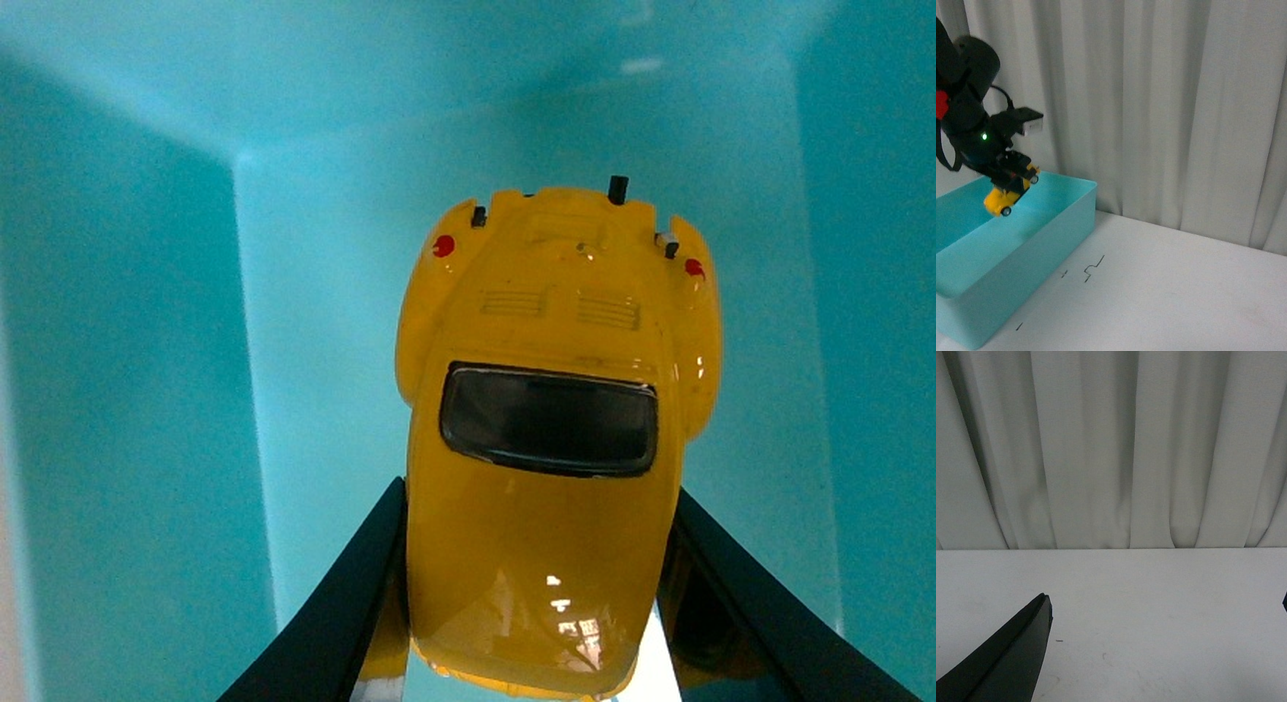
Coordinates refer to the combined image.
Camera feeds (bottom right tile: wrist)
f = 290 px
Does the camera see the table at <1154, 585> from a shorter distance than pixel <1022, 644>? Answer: No
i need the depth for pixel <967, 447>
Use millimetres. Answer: 489 millimetres
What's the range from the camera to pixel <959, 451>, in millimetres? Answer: 489 millimetres
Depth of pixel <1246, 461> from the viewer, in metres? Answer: 0.45 metres
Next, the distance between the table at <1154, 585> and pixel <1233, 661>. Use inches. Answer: 7 inches
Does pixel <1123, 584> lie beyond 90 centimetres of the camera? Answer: No
